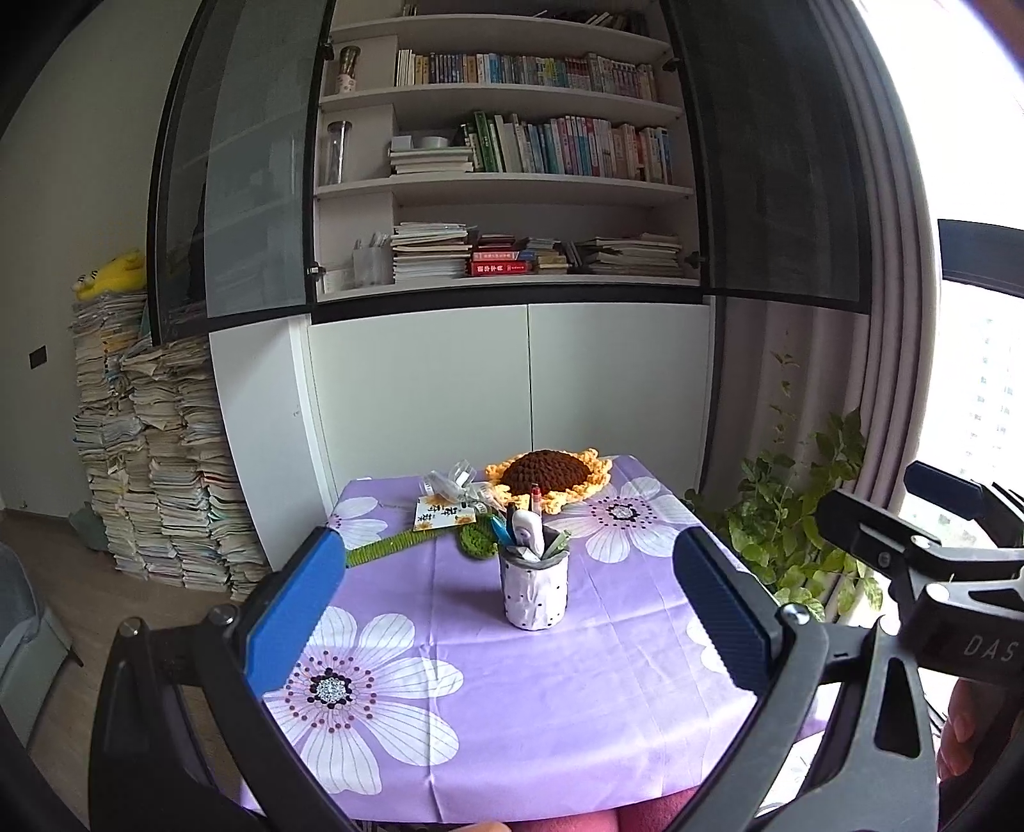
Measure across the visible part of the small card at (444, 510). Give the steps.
Physical size ~ 9.1 cm
Edges: (414, 514), (474, 508)
Apparent size = sqrt((474 - 414)**2 + (514 - 508)**2) = 60 px
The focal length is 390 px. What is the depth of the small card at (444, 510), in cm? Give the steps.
Distance from the camera = focal length * physical size / apparent size = 390 * 9.1 / 60 = 59.1 cm
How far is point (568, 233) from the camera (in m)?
1.15
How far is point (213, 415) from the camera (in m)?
0.83
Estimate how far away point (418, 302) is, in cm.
86.4
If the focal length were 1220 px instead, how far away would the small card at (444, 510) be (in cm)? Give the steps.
Distance from the camera = focal length * physical size / apparent size = 1220 * 9.1 / 60 = 185.0 cm
